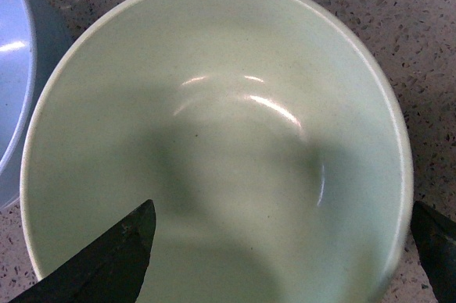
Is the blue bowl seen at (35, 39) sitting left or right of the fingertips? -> Should be left.
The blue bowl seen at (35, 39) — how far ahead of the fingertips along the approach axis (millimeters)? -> Looks like 49 mm.
